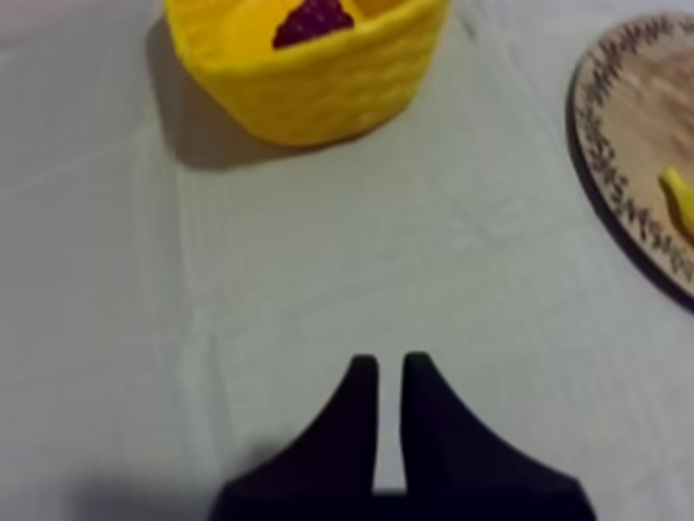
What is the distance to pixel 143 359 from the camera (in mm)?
339

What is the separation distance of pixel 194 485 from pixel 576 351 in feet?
0.82

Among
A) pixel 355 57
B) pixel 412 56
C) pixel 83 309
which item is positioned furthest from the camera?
pixel 83 309

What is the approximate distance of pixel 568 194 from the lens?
351 millimetres

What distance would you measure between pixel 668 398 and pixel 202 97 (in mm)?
417

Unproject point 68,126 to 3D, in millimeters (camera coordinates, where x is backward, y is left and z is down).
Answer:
(-438, 259, -123)

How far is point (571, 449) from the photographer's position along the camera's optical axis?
282 millimetres

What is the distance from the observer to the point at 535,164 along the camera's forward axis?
0.36 meters

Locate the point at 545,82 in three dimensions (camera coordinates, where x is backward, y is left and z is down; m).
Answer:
(-0.395, -0.158, -0.144)

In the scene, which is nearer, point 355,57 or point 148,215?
point 355,57

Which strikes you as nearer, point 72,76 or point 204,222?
point 204,222

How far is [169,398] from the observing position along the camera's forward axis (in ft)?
1.07

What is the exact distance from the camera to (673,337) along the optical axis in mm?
299

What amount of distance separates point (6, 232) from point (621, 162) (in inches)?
19.71

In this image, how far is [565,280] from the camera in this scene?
326 mm

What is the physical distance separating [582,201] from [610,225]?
0.03m

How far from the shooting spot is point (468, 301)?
12.95 inches

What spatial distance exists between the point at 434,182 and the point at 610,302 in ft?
0.48

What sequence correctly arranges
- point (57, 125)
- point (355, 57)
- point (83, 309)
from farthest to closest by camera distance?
1. point (57, 125)
2. point (83, 309)
3. point (355, 57)

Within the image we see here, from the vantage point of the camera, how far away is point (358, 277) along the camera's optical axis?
0.34 metres

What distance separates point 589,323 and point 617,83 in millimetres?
206

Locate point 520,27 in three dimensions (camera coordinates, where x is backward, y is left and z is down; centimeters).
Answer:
(-42.4, -15.1, -20.7)
